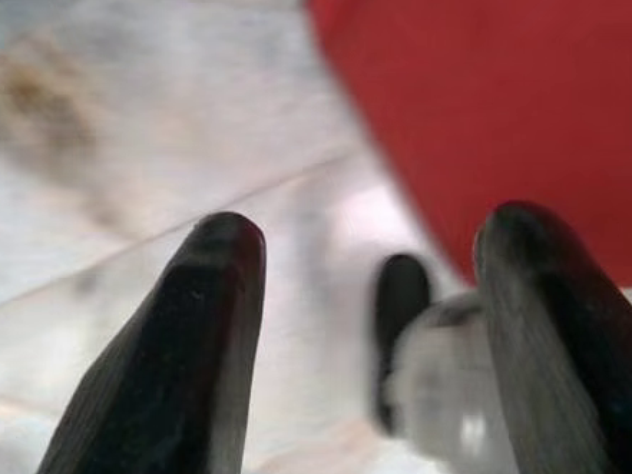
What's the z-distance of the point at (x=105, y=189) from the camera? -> 0.636 m
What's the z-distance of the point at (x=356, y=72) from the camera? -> 0.565 m
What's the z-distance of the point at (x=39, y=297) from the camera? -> 0.640 m
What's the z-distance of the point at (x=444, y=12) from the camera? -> 0.426 m
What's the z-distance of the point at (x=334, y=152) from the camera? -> 0.632 m
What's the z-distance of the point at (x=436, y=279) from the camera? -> 0.640 m
